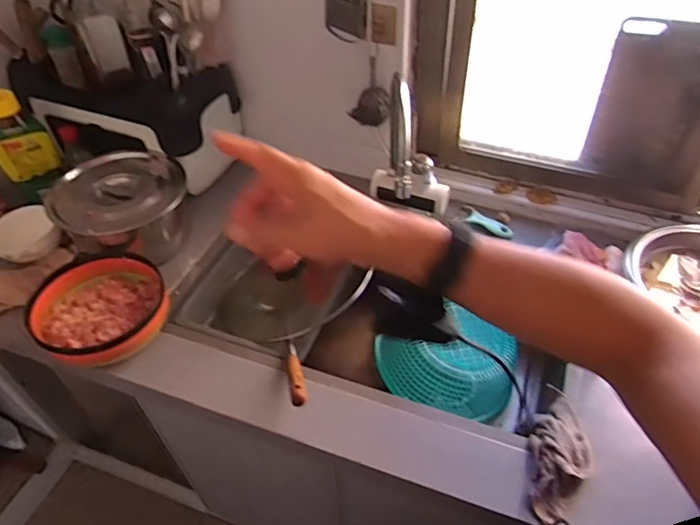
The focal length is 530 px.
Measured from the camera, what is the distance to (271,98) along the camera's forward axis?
112.1cm

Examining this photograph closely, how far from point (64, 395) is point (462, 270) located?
146.0 centimetres

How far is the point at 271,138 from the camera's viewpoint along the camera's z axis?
3.887 feet

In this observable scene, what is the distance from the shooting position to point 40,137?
103.0 centimetres

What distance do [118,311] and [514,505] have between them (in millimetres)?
673

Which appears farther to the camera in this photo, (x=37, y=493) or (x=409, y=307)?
(x=37, y=493)

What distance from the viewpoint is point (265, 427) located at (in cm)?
77.6

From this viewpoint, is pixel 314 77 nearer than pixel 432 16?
No

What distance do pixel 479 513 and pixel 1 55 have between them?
115.6cm

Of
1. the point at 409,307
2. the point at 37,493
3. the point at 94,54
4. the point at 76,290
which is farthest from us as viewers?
the point at 37,493

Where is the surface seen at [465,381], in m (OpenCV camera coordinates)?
(0.206, 0.212, 0.923)

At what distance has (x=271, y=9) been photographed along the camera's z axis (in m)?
0.995

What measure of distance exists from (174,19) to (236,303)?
21.06 inches

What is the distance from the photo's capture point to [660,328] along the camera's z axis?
13.94 inches

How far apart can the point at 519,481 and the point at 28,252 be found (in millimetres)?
897

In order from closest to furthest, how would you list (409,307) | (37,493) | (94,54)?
(409,307)
(94,54)
(37,493)

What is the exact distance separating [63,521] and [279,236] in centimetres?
144.1

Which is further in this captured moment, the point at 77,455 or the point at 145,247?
the point at 77,455

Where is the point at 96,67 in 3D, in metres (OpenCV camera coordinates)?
(-0.480, -0.373, 1.054)

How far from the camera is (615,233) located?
3.340 ft

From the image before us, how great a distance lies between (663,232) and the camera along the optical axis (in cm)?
93.3

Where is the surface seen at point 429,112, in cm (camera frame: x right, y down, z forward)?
(16.6, -31.0, 107.5)

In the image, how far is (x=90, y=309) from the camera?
899 millimetres
